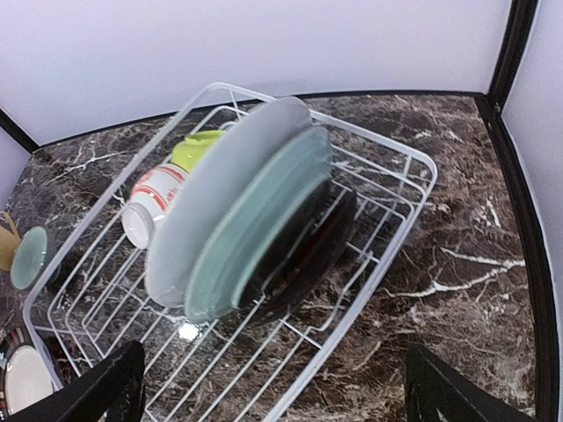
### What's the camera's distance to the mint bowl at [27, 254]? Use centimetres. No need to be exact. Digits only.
42

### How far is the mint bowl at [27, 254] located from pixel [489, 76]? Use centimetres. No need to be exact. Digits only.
89

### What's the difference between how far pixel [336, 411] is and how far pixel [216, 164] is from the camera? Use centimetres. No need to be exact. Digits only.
9

